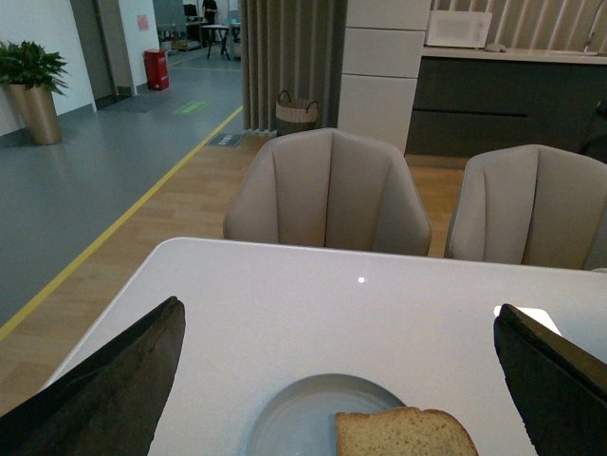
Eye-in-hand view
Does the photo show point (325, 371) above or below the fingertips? below
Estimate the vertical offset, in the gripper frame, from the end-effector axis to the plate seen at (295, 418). 33.9 centimetres down
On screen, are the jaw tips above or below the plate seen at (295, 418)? above
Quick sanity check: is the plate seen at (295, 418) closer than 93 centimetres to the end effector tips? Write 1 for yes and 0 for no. 1
